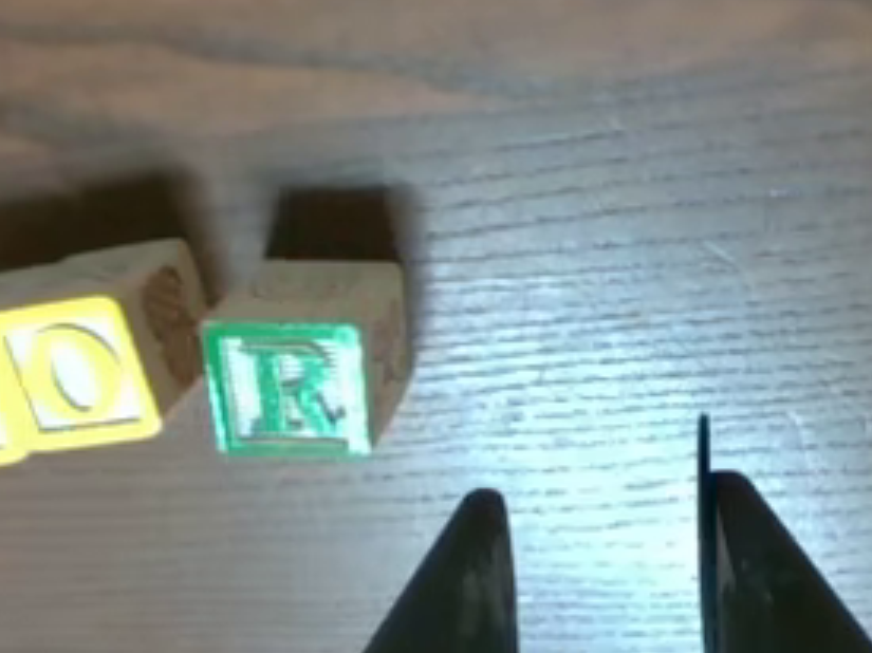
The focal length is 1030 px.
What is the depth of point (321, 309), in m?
0.190
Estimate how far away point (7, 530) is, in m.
0.243
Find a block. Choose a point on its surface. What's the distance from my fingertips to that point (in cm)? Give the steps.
Where the fingertips would meet: pixel (578, 570), depth: about 9.5 cm
Block: pixel (305, 337), depth: about 18.5 cm
Forward = object depth - fingertip depth = 18.5 - 9.5 = 9.0 cm
Right of the fingertips: about -4.9 cm
Down from the fingertips: about -0.9 cm
Straight-line distance = sqrt(forward^2 + right^2 + down^2) = sqrt(9.0^2 + (-4.9)^2 + (-0.9)^2) = 10.3 cm
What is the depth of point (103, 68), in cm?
20.6
